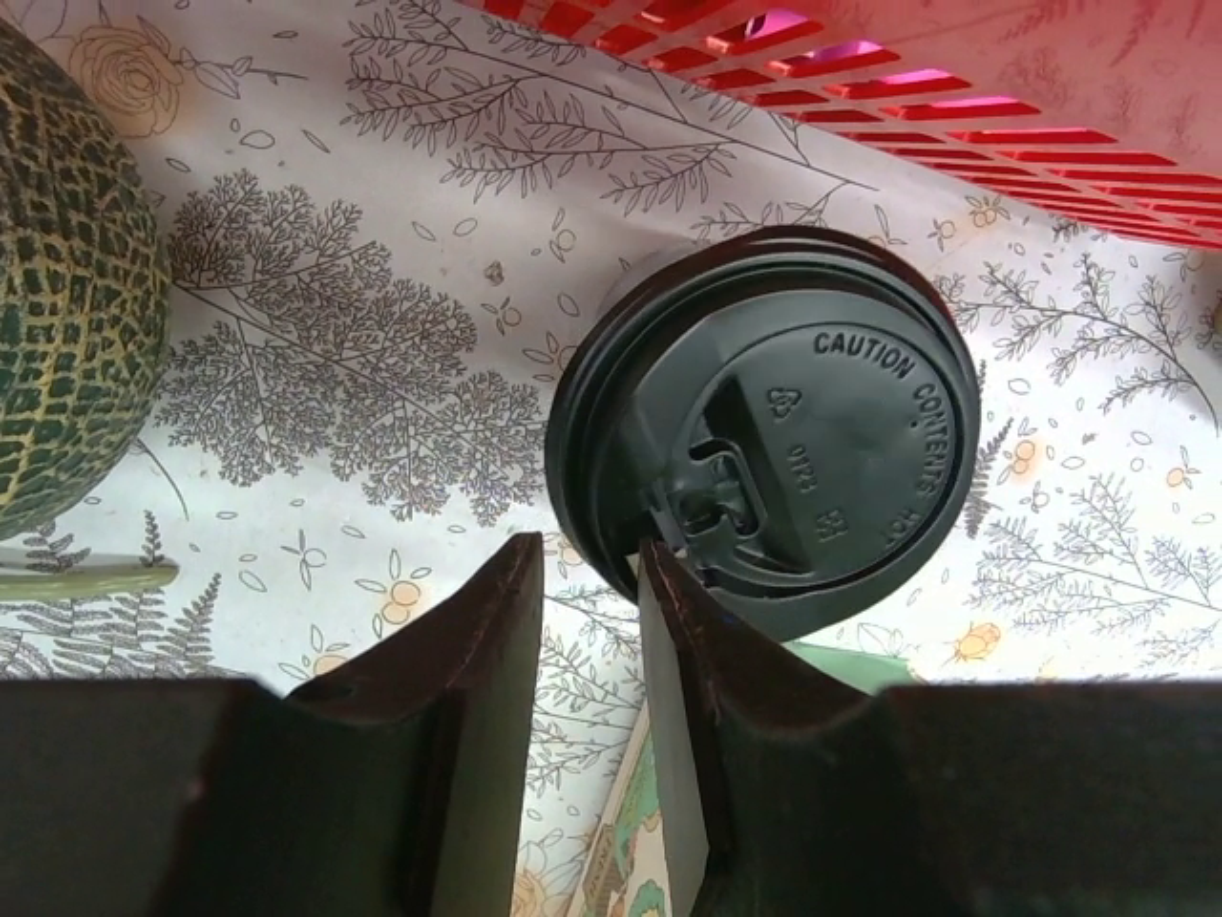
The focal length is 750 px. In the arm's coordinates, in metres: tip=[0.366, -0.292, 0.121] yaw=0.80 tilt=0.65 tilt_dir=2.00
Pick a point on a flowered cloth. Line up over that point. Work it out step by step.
Flowered cloth: at (306, 383)
Where the gripper would land: (577, 538)
Gap right in the picture: about -0.061 m
Gap up in the picture: about 0.020 m
Picture right, in the arm's axes = (cos(yaw), sin(yaw)) = (cos(0.80), sin(0.80)) = (0.697, 0.717)
Picture up, in the arm's axes = (-sin(yaw), cos(yaw)) = (-0.717, 0.697)
Move = gap right * picture right + gap up * picture up = -0.061 * (0.697, 0.717) + 0.020 * (-0.717, 0.697) = (-0.057, -0.030) m
Target = tip + move = (0.366, -0.292) + (-0.057, -0.030) = (0.309, -0.322) m
Length of the move = sqrt((-0.057)^2 + (-0.030)^2) = 0.064 m
Lined up before the move (within 0.02 m)? 0.064 >= 0.02, so no
